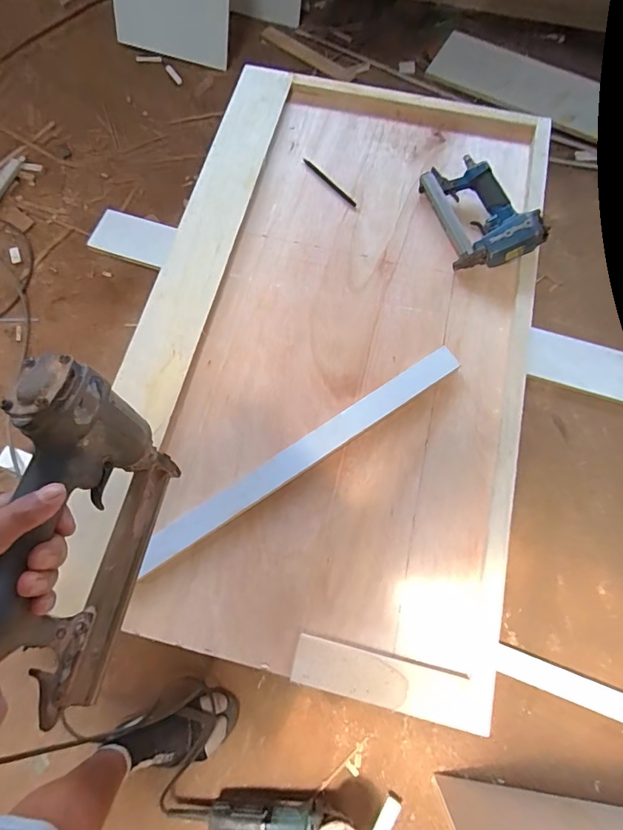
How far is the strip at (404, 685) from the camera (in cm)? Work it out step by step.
Edge pixels: (292, 665), (493, 705)
True size across the line of sight ~ 24.5 cm
Size in pixels = sqrt((493 - 292)**2 + (705 - 665)**2) = 205 px
Focal length ~ 440 px
Depth = focal length * true size / size in pixels = 440 * 24.5 / 205 = 52.6 cm
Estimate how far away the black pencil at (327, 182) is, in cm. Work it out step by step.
Edge pixels: (303, 158), (357, 207)
True size across the line of sight ~ 12.7 cm
Size in pixels = sqrt((357 - 303)**2 + (207 - 158)**2) = 73 px
Depth = focal length * true size / size in pixels = 440 * 12.7 / 73 = 76.5 cm
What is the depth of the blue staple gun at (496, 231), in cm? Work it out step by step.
Edge pixels: (464, 156), (510, 261)
True size across the line of sight ~ 18.7 cm
Size in pixels = sqrt((510 - 464)**2 + (261 - 156)**2) = 115 px
Depth = focal length * true size / size in pixels = 440 * 18.7 / 115 = 71.5 cm
